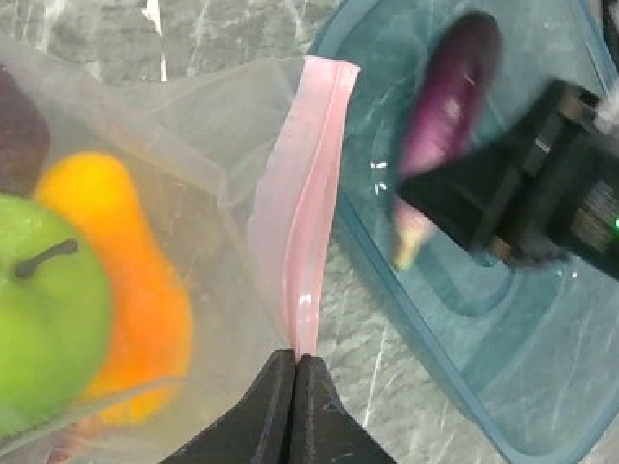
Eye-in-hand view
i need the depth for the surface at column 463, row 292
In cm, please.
48.9 centimetres
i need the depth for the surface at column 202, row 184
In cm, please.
37.2 centimetres
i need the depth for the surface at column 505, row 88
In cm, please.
51.0 centimetres
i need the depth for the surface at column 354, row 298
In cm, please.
43.4 centimetres
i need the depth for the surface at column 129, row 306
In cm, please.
25.9 centimetres
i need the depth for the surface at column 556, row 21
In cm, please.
54.0 centimetres
